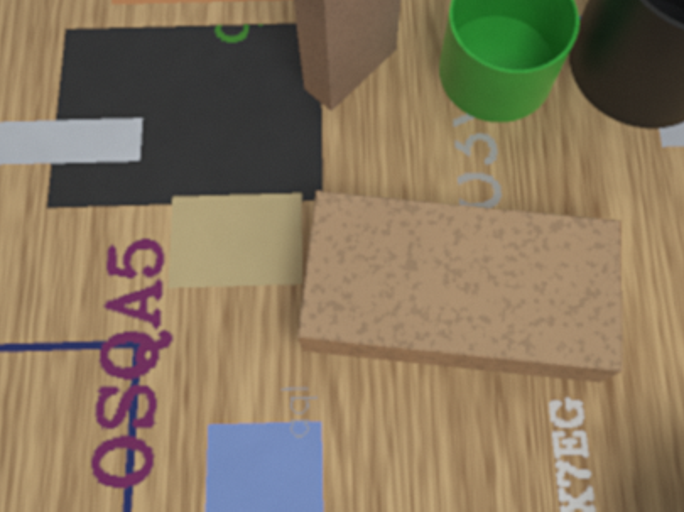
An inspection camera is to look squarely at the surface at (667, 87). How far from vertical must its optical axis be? 89 degrees.
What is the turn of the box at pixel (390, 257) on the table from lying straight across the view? 6 degrees.
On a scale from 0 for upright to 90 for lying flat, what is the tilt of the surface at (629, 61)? 1 degree.
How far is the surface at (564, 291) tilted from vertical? 90 degrees.
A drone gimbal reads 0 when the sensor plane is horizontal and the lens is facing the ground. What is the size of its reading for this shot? 16 degrees.
